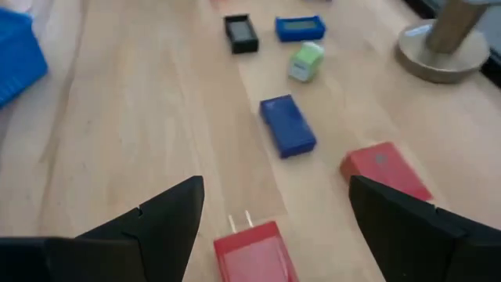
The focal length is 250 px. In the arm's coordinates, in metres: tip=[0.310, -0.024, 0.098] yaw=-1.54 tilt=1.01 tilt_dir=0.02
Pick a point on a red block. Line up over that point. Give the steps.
Red block: pixel (251, 251)
Spot straight below the gripper: (267, 235)
Error right in the image ≈ -0.010 m
Error up in the image ≈ -0.010 m
Image right, in the arm's axes = (cos(yaw), sin(yaw)) = (cos(-1.54), sin(-1.54)) = (0.031, -1.000)
Image up, in the arm's axes = (-sin(yaw), cos(yaw)) = (1.000, 0.031)
Move = error right × image right + error up × image up = -0.010 × (0.031, -1.000) + (-0.010) × (1.000, 0.031) = (-0.010, 0.010) m
Goal = tip + move = (0.310, -0.024) + (-0.010, 0.010) = (0.300, -0.014) m
Distance to move = √((-0.010)² + 0.010²) = 0.014 m
Lined up before the move (within 0.02 m)? 0.014 < 0.02, so yes
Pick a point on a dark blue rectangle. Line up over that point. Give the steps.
Dark blue rectangle: pixel (294, 139)
Spot straight below the gripper: (267, 235)
Error right in the image ≈ 0.028 m
Error up in the image ≈ 0.085 m
Image right, in the arm's axes = (cos(yaw), sin(yaw)) = (cos(-1.54), sin(-1.54)) = (0.031, -1.000)
Image up, in the arm's axes = (-sin(yaw), cos(yaw)) = (1.000, 0.031)
Move = error right × image right + error up × image up = 0.028 × (0.031, -1.000) + 0.085 × (1.000, 0.031) = (0.086, -0.025) m
Goal = tip + move = (0.310, -0.024) + (0.086, -0.025) = (0.396, -0.049) m
Distance to move = √(0.086² + (-0.025)²) = 0.090 m
Lined up before the move (within 0.02 m)? 0.090 ≥ 0.02, so no
